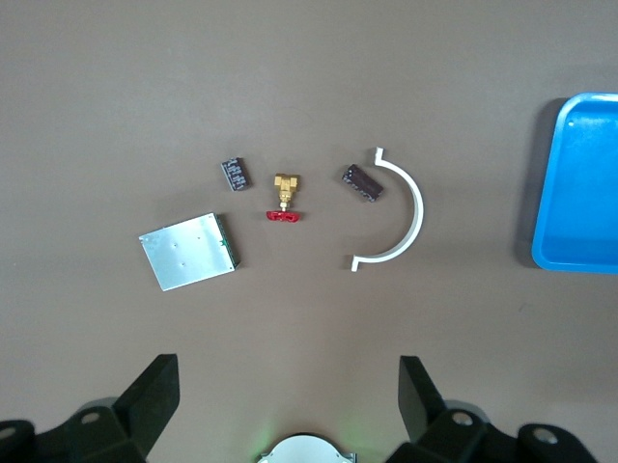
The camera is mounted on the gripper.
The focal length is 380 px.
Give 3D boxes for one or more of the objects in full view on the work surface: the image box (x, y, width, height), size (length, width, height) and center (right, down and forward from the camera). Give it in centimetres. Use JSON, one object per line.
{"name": "black integrated circuit chip", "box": [221, 157, 29, 34], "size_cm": [4.8, 3.1, 2.7], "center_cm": [-11.1, -9.0, 58.8]}
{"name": "brass valve with red handle", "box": [267, 174, 33, 49], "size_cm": [6.9, 4.8, 3.9], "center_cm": [-3.9, -5.4, 58.6]}

